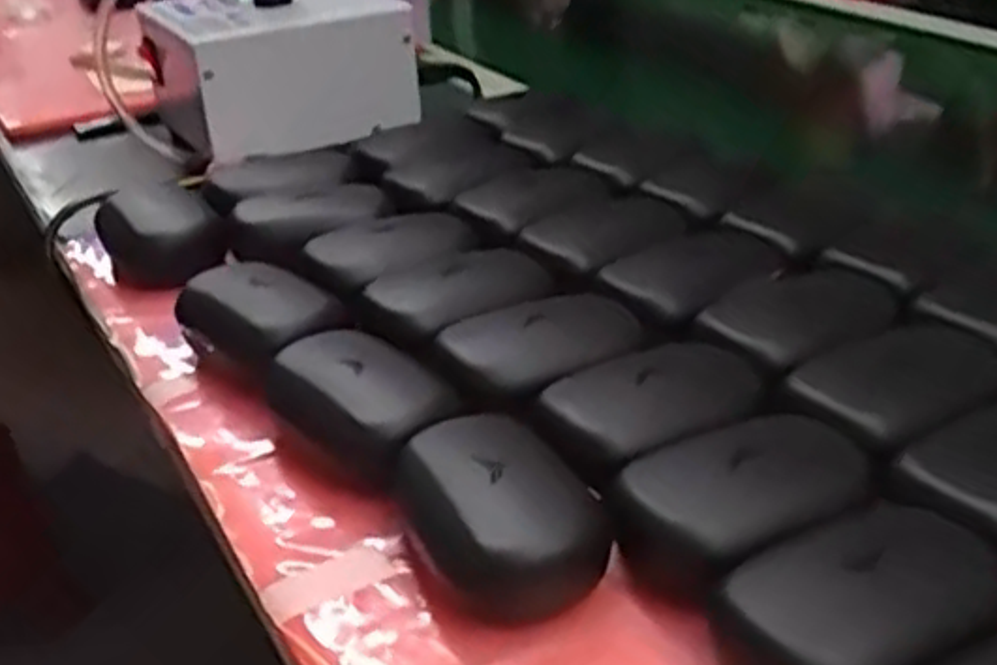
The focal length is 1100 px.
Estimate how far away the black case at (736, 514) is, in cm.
36.3
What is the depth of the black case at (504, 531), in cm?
37.2
